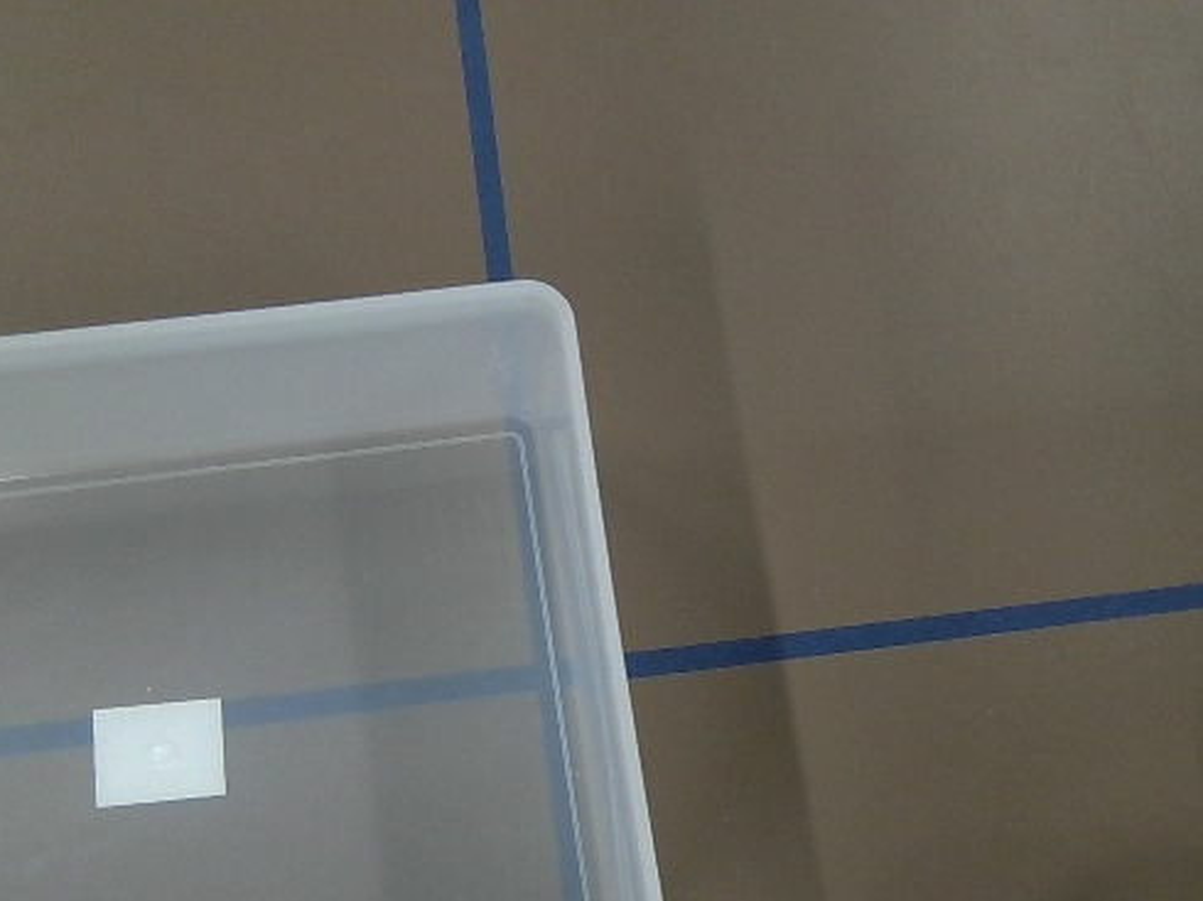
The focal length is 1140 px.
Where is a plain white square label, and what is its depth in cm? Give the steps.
Pixel: (160, 752)
Edges: (95, 758), (224, 747)
Span in pixels = √((224 − 95)² + (758 − 747)²) = 129 px
Physical span ≈ 4.5 cm
Distance from the camera = focal length × physical span ÷ span in pixels = 1140 × 4.5 ÷ 129 = 39.8 cm
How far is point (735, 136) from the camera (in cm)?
47.2
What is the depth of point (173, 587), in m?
0.420
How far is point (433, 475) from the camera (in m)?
0.436
